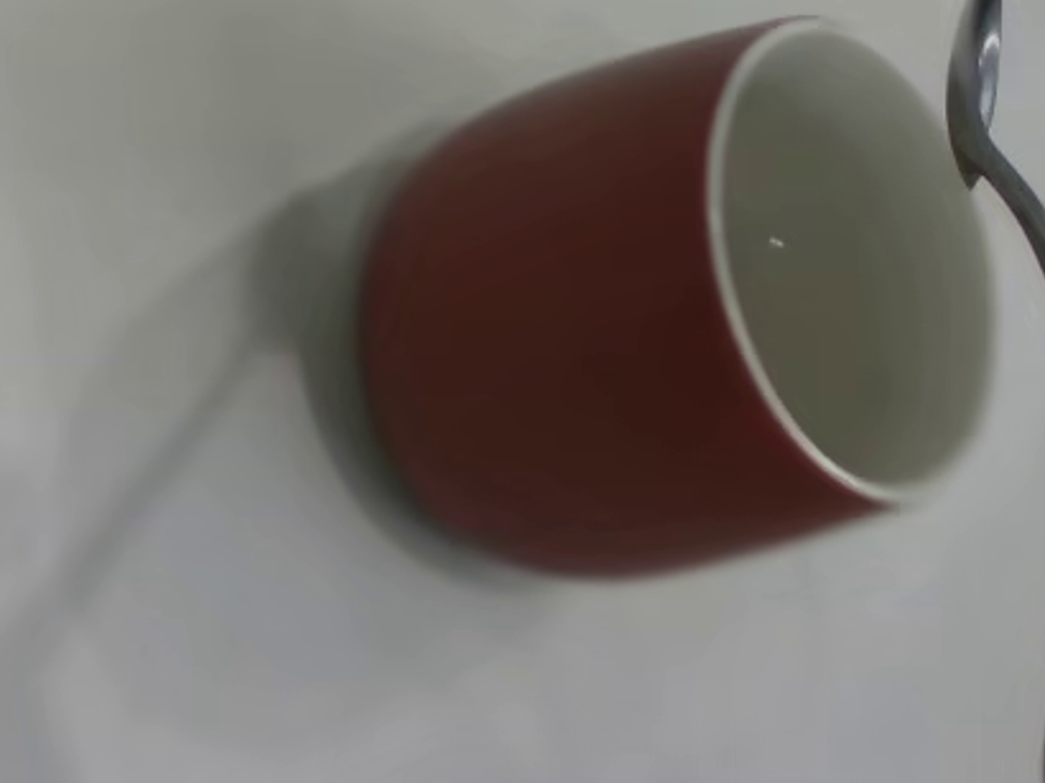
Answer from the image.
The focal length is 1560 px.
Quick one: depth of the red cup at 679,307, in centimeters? 22.6
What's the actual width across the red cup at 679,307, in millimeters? 112
